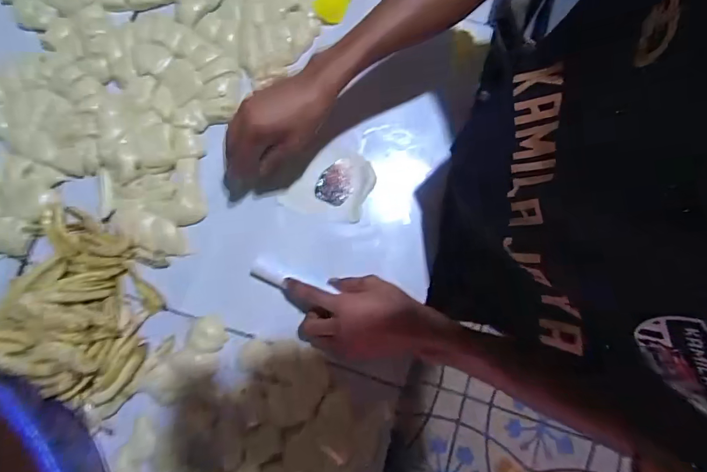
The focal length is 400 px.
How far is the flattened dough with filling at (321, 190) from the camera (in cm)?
52.1
